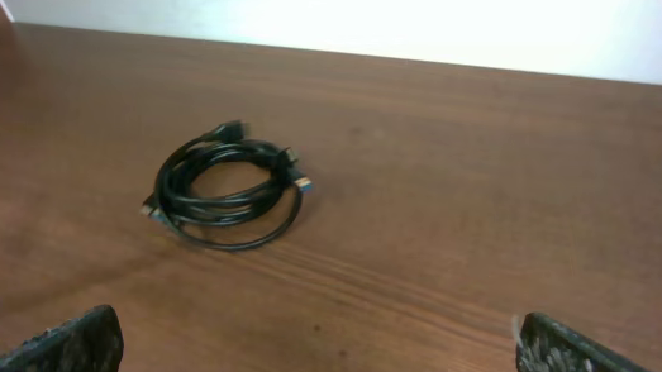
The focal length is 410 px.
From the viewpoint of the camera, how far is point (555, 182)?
1.295ft

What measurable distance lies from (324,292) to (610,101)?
0.421m

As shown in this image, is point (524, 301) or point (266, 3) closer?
point (524, 301)

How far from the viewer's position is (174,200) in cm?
36.6

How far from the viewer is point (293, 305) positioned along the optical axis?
0.313 metres

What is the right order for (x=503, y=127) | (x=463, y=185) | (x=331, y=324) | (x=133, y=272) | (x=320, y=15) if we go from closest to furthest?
(x=331, y=324)
(x=133, y=272)
(x=463, y=185)
(x=503, y=127)
(x=320, y=15)

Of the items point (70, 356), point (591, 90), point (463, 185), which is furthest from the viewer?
point (591, 90)

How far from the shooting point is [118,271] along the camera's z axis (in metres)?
0.348

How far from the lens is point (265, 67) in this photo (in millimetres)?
624

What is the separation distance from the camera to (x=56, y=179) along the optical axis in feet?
1.477

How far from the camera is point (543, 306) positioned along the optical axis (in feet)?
0.982

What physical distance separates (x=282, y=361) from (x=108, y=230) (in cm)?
22.1

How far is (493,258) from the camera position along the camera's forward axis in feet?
1.095

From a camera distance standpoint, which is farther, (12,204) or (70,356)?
(12,204)

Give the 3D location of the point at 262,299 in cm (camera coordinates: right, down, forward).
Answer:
(-5.3, 8.8, 31.9)

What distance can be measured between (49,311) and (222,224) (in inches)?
5.90

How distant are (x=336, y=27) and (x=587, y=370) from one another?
2.035 feet

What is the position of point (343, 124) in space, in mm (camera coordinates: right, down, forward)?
(15, -74, 492)

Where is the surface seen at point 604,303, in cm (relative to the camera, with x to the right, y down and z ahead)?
(19.6, 8.4, 29.8)

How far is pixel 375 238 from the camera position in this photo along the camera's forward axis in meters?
0.358

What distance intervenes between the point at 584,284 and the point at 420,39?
0.404m

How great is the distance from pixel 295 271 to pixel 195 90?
365mm

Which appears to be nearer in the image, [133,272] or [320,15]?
[133,272]
